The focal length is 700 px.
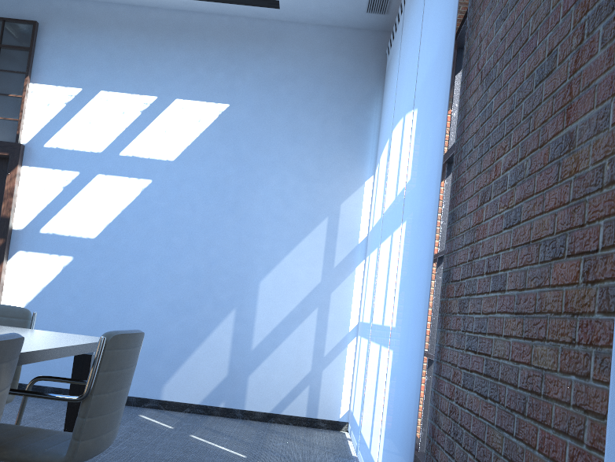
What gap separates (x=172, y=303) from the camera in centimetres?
681

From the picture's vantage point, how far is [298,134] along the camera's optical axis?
7015mm

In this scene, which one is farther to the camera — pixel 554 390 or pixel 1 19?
pixel 1 19

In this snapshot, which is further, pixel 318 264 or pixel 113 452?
pixel 318 264

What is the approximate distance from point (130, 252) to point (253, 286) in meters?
1.27

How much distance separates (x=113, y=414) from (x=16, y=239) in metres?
4.37

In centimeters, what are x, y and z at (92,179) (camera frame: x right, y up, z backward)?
(-215, 52, -696)

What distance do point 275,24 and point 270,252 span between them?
2320mm

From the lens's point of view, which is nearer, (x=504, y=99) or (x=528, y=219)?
(x=528, y=219)

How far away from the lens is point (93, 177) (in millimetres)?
6960

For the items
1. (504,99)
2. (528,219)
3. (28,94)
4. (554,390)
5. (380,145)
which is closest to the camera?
(554,390)

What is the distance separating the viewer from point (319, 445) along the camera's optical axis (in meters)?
5.80

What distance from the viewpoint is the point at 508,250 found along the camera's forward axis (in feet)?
6.99

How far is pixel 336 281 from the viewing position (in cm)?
684

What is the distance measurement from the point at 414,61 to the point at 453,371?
2.49 m

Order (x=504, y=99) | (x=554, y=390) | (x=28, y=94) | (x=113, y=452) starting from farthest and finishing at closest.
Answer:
(x=28, y=94)
(x=113, y=452)
(x=504, y=99)
(x=554, y=390)

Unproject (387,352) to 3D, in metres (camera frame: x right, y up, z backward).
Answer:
(0.48, -0.74, -4.22)

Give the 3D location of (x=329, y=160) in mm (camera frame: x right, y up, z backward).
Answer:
(223, 705, -6984)

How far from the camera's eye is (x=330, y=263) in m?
6.86

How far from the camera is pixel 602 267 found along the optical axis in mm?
1431

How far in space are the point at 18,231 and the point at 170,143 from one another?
5.72 feet

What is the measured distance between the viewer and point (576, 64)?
1.73 metres

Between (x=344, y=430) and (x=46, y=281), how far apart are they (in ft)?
10.7
